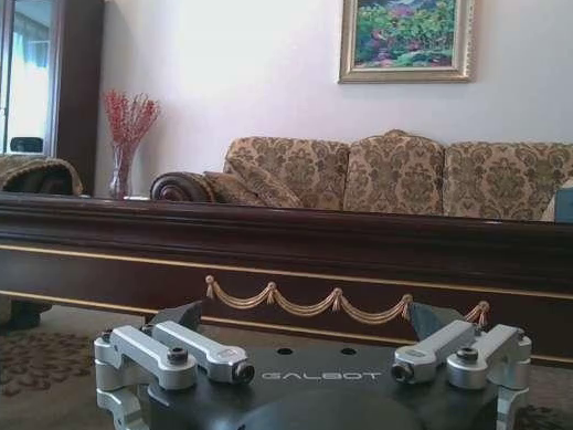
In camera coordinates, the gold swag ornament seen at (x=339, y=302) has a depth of 0.7 m.
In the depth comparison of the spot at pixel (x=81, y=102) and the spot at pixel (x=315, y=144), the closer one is the spot at pixel (x=315, y=144).
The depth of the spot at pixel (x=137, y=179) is 3.0 m.
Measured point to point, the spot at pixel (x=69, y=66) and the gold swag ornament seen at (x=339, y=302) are 2.9 m apart.
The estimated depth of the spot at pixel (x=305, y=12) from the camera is 2.8 m.
